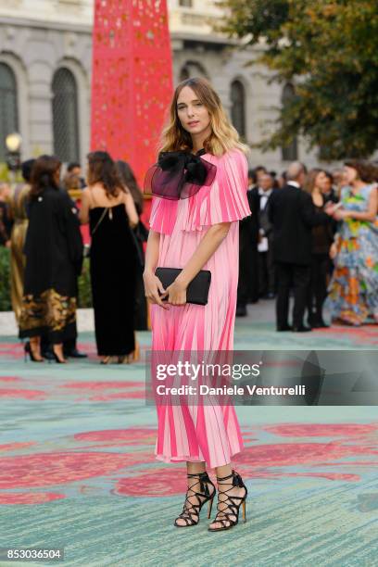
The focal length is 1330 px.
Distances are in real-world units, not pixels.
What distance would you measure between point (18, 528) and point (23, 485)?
36.8 inches

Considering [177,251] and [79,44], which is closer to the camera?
[177,251]

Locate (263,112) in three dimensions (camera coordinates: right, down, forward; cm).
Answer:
(237, -543, 4225)

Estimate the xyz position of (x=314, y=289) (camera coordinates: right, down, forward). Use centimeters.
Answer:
(149, 7, 1577)

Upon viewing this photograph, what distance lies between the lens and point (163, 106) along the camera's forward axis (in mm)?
15516

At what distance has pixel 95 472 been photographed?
6.68 metres

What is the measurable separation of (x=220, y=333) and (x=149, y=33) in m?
10.3

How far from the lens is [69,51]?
120 feet

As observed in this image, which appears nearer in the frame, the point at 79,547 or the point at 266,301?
the point at 79,547

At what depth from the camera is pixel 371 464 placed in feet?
22.1

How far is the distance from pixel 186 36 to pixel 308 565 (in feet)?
117

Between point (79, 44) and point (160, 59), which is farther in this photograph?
point (79, 44)

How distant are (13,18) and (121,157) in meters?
20.0

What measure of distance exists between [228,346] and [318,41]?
886 inches

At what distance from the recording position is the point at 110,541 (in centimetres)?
525

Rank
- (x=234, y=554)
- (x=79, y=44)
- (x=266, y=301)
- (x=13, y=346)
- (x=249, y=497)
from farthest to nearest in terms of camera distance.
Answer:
(x=79, y=44) > (x=266, y=301) > (x=13, y=346) > (x=249, y=497) > (x=234, y=554)

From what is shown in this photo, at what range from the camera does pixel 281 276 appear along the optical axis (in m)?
15.1

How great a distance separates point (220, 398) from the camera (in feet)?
18.0

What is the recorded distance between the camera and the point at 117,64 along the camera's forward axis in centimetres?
1540

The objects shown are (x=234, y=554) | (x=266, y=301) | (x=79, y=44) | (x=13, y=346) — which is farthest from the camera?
(x=79, y=44)

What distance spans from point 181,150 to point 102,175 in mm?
6134

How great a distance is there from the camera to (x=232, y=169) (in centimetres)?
554

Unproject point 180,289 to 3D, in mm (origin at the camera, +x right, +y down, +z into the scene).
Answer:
(-36, 24, 5387)
